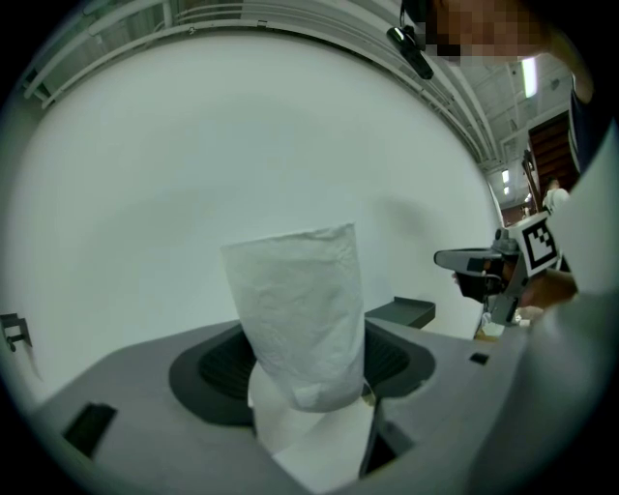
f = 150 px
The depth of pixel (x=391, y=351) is 2.5 inches.
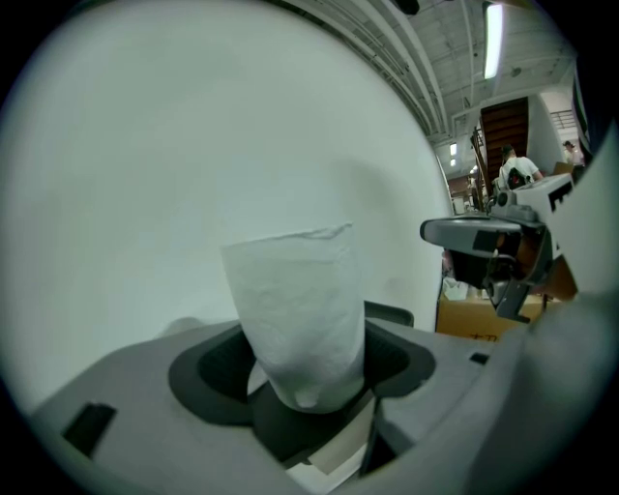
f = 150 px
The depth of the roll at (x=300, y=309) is 2.7 inches.
